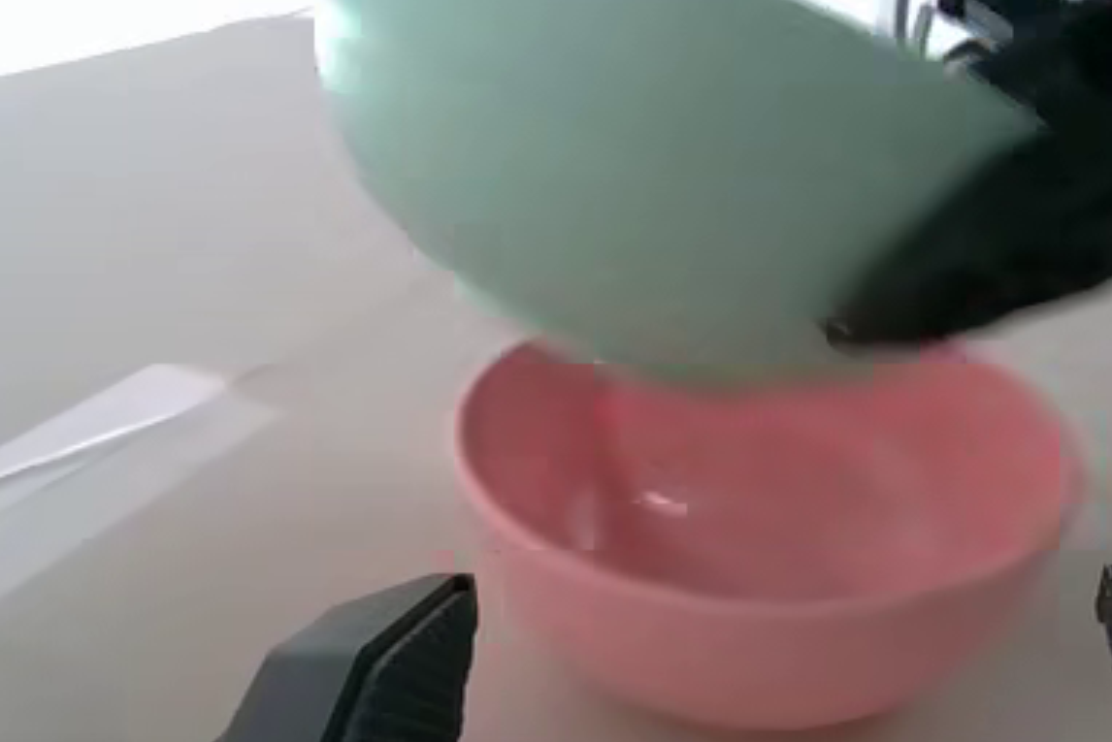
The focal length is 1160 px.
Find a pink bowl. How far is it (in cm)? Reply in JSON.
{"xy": [781, 560], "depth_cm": 30.4}
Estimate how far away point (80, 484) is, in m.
0.35
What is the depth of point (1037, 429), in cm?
27.0
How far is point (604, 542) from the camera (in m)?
0.30
